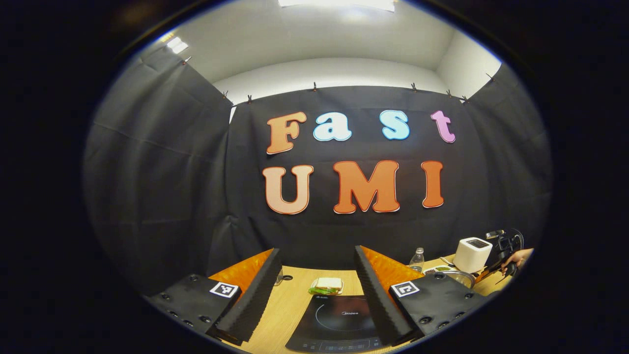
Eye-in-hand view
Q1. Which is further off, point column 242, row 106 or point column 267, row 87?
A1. point column 267, row 87

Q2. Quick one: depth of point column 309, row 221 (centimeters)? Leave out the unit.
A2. 84.5

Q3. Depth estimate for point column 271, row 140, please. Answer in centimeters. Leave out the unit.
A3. 96.7

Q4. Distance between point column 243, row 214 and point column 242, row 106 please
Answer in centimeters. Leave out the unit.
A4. 92.7

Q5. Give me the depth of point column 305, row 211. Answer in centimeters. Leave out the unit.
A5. 85.8

